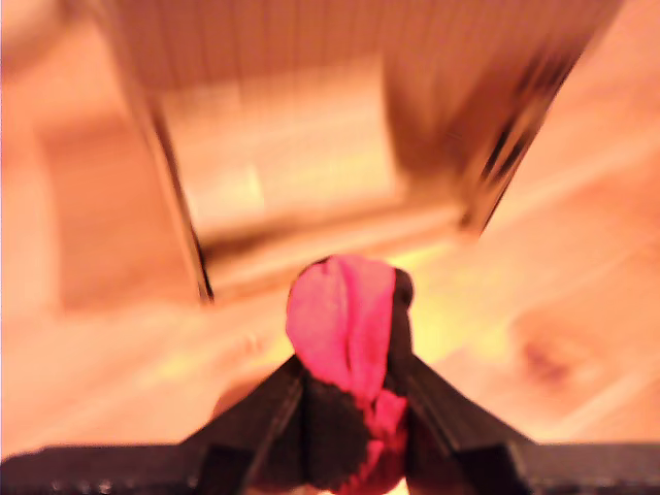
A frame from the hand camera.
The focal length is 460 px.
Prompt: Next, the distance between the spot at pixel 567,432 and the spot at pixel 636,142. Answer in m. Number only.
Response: 0.227

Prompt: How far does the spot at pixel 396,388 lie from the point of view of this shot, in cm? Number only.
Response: 9.4

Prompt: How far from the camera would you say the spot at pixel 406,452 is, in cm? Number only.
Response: 10.3

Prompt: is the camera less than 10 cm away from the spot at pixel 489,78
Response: No

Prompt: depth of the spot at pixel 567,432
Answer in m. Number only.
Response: 0.212

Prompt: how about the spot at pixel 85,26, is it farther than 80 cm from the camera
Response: No

